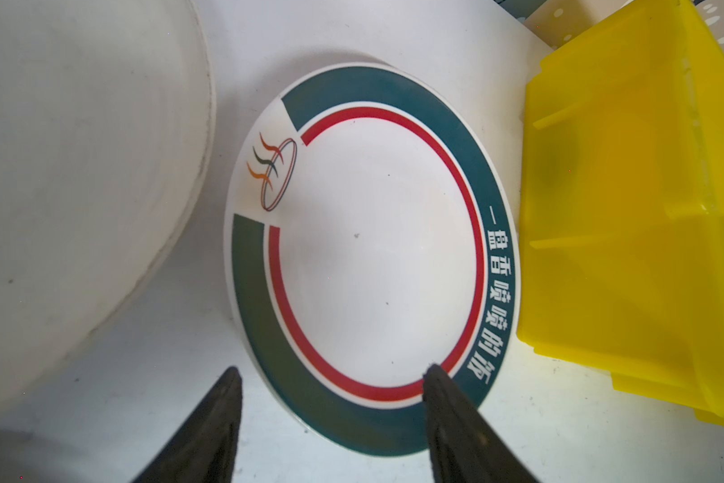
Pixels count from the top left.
1. From the gripper, is the cream plate near (42,154) toward the left or right edge of the image?
left
2. Which way does the plastic bin near (626,200) need to move, left or right, to be horizontally centred in the photo?
left
3. Given the cream plate near (42,154), is the green-banded plate near (368,247) down or up from it in the picture?
down
4. Does the plastic bin near (626,200) appear to the left or to the right of the green-banded plate near (368,247) in the frame?
right
5. If someone dragged the cream plate near (42,154) to the green-banded plate near (368,247), would that drag bring the object closer to the camera or farther from it?
farther
6. The cream plate near (42,154) stays put while the plastic bin near (626,200) is moved to it. Is that move closer to the camera or farther from the camera?
closer
